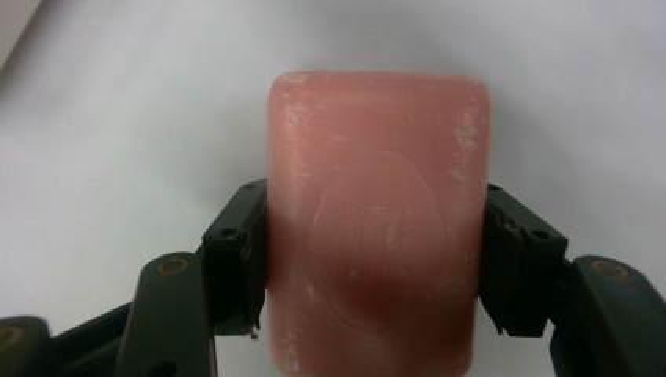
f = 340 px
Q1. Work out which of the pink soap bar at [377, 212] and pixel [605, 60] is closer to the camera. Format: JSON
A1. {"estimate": "pink soap bar at [377, 212]"}

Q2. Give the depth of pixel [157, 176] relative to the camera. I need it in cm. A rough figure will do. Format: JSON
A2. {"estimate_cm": 11}

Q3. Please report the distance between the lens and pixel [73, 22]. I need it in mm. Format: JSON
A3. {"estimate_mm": 103}

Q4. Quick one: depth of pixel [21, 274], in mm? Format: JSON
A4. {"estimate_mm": 111}

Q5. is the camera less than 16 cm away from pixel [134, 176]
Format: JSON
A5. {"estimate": true}

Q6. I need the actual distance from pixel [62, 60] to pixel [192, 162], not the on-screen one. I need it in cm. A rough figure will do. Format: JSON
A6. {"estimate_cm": 5}

